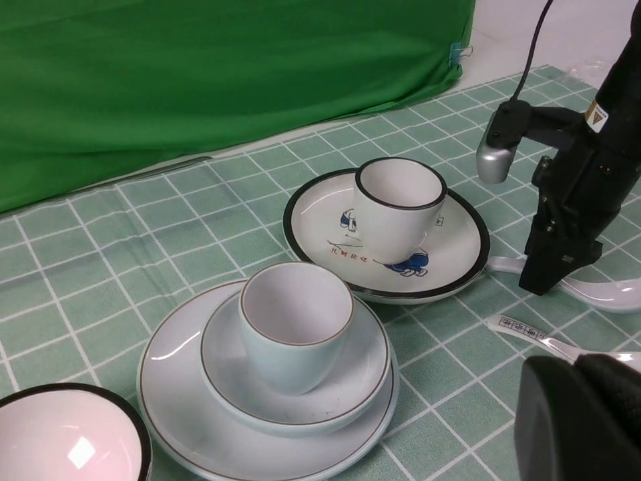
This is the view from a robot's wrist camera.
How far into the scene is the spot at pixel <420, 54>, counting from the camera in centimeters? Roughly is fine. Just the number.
78

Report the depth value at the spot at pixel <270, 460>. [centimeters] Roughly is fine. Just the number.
38

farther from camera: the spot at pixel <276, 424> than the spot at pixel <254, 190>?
No.

